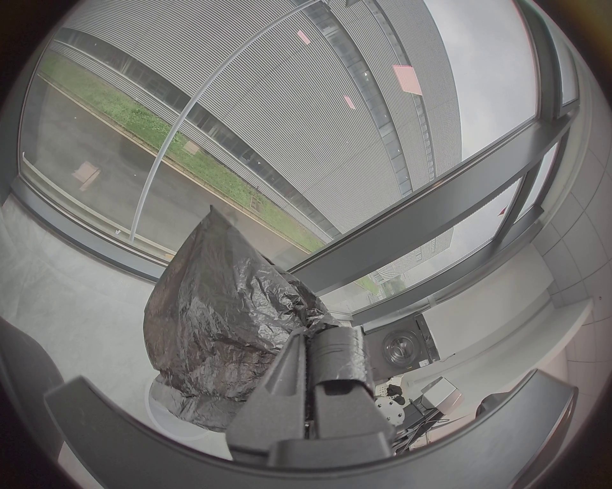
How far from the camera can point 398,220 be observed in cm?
58.2

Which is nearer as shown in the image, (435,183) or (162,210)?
(162,210)

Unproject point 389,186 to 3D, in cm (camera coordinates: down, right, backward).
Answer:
(-20.7, 29.1, -52.3)

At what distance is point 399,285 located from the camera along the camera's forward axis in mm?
1588

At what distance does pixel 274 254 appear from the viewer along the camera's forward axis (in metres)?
0.701

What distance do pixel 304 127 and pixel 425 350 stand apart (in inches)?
88.41

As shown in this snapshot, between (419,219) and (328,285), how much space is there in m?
0.433

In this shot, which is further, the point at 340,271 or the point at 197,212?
the point at 340,271

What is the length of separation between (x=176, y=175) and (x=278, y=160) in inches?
11.05

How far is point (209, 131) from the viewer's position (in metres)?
0.297

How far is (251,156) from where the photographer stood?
0.371m

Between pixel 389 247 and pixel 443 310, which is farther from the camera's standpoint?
pixel 443 310

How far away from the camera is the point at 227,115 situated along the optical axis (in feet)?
0.918

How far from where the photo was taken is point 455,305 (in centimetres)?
148.1

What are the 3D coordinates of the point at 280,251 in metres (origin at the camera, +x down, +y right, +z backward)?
(0.022, -0.109, -0.692)

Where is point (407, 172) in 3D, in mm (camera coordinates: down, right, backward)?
(-278, 382, -538)

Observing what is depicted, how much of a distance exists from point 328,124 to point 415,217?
17.82 inches

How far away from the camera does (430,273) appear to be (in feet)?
5.008

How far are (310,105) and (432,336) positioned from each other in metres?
2.251

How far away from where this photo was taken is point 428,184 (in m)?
0.538

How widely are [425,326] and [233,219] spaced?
2118mm

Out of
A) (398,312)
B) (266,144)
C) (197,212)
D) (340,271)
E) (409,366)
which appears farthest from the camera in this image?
(398,312)

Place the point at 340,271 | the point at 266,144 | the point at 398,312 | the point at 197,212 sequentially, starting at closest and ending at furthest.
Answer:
the point at 266,144 < the point at 197,212 < the point at 340,271 < the point at 398,312
